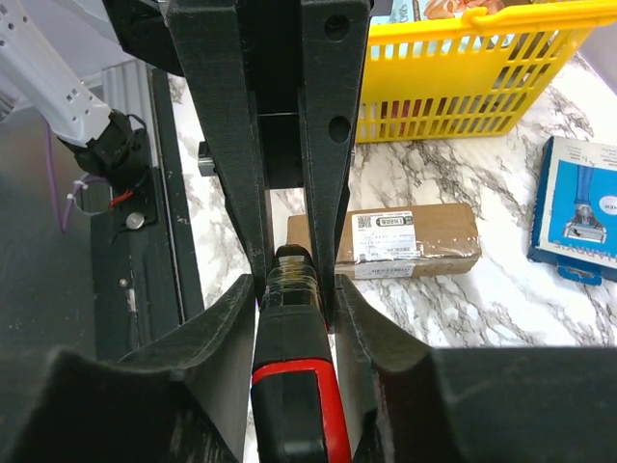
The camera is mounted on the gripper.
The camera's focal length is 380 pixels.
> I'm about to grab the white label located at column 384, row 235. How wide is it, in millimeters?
75 millimeters
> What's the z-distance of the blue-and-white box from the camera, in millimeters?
499 millimeters
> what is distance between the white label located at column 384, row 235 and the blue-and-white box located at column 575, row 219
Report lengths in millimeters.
264 millimeters
